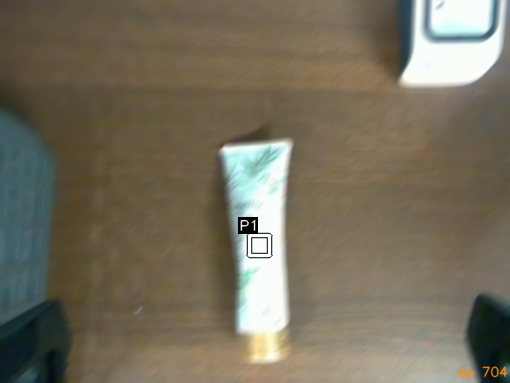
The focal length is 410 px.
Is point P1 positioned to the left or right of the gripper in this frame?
left
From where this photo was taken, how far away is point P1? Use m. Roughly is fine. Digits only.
0.39
